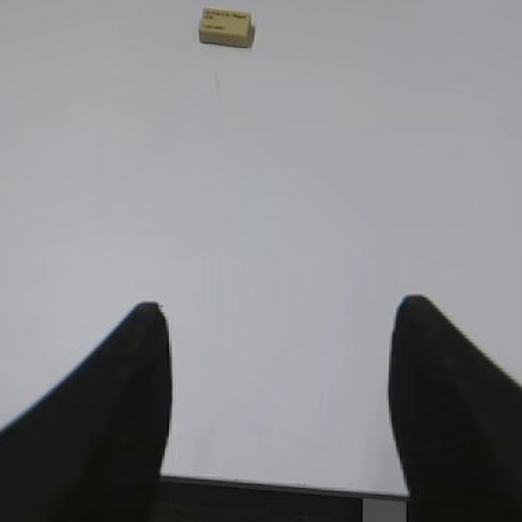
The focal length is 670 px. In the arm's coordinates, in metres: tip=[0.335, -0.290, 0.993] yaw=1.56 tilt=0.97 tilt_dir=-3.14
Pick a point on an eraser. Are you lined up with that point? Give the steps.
Eraser: at (223, 26)
Where the gripper would land if lowered vertically: (283, 512)
Offset right in the picture ≈ -0.037 m
Offset up in the picture ≈ 0.286 m
Picture right, in the arm's axes = (cos(yaw), sin(yaw)) = (cos(1.56), sin(1.56)) = (0.011, 1.000)
Picture up, in the arm's axes = (-sin(yaw), cos(yaw)) = (-1.000, 0.011)
Move = offset right × picture right + offset up × picture up = -0.037 × (0.011, 1.000) + 0.286 × (-1.000, 0.011) = (-0.286, -0.034) m
New position = tip + move = (0.335, -0.290) + (-0.286, -0.034) = (0.049, -0.324) m
Length of the move = √((-0.286)² + (-0.034)²) = 0.288 m
Lined up (within 0.02 m)? 0.288 ≥ 0.02, so no
